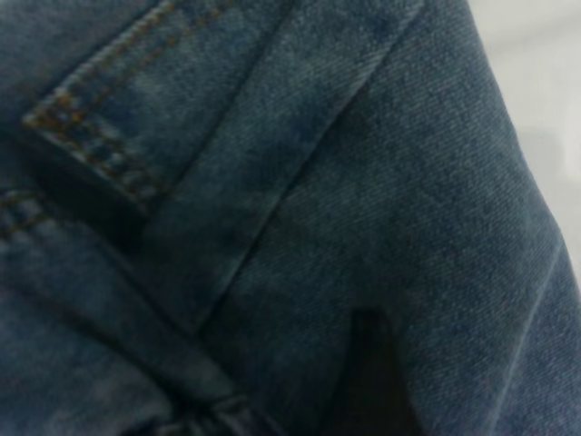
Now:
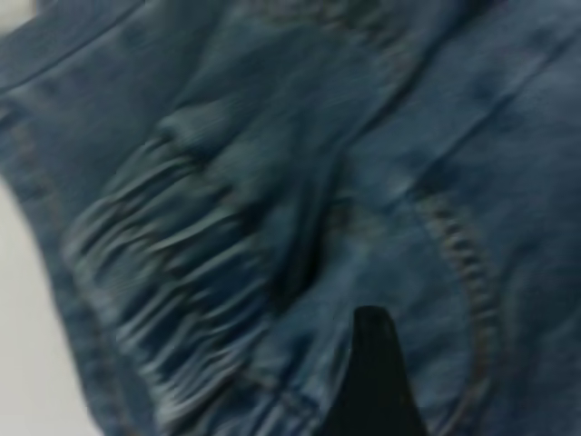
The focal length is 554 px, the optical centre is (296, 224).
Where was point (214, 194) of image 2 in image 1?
out of view
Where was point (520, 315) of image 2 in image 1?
out of view
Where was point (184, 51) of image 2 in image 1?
out of view
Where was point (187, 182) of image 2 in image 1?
out of view
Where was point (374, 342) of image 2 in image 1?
on the gripper
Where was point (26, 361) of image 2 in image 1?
out of view
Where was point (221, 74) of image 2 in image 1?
out of view
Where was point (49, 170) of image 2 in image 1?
out of view
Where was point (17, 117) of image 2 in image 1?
out of view
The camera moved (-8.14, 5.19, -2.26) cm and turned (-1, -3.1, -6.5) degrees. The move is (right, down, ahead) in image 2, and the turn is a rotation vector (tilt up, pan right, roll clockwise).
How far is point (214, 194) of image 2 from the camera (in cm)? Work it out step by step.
Match in image 1: out of view, so can't triangulate
Depth by eye ≈ 21.9 cm
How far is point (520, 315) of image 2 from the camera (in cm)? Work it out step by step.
Match in image 1: out of view, so can't triangulate
Depth by eye ≈ 21.7 cm
